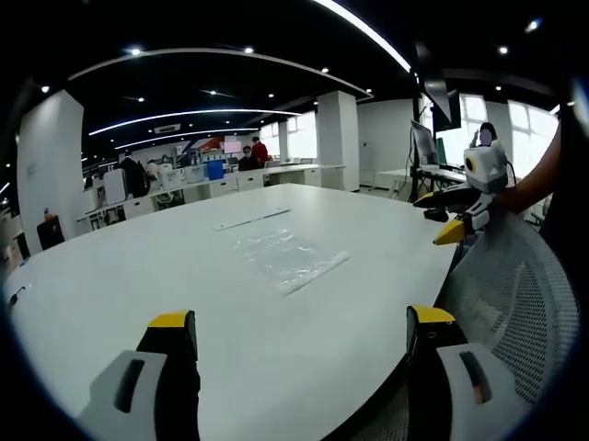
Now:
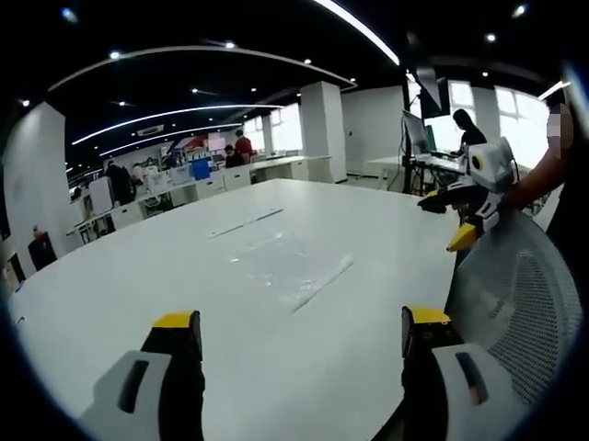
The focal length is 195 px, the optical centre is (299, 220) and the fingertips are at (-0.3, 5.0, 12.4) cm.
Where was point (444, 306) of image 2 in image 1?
[435, 301]
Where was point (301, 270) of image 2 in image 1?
[299, 262]
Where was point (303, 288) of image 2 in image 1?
[296, 277]
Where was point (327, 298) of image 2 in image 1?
[321, 286]
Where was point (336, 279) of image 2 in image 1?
[331, 271]
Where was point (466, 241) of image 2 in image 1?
[453, 235]
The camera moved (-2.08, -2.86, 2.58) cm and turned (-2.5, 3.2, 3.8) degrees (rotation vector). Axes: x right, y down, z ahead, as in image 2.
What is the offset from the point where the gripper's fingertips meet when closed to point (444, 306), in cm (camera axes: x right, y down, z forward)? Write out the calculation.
In image 1: (435, 301)
Lens distortion: too large to triangulate
Depth ≈ 21.9 cm
Right of the camera ≈ 22.5 cm
Down from the camera ≈ 13.3 cm
From the fingertips = (right, down, depth) - fingertips = (22.5, 13.3, 21.9) - (-0.3, 5.0, 12.4) = (22.8, 8.3, 9.5) cm
Would the fingertips close on that exact spot? no
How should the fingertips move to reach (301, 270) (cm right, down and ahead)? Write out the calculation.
In image 1: (299, 262)
Lens distortion: small
With the camera's turn undone = (299, 262) rotated by (2.5, -3.2, -3.8) degrees = (291, 253)
Shift in y = 253 - 270 = -17 px
Pixels from centre = 253 - 220 = 33 px
Depth = (focal length · move down - pixels from centre · move ahead) / shift = (195 · (-2.86) - 33 · 2.58) / (-17) = (-557.7 - 85.14) / (-17) = -642.84 / (-17) = 37.8 cm
Right of the camera = (x - centre x) · depth / focal length = (301 - 299) · 37.8 / 195 = 0.4 cm
Down from the camera = (y - centre y) · depth / focal length = (270 - 220) · 37.8 / 195 = 9.7 cm
From the fingertips = (right, down, depth) - fingertips = (0.4, 9.7, 37.8) - (-0.3, 5.0, 12.4) = (0.7, 4.7, 25.4) cm
Would the fingertips close on that exact spot? no
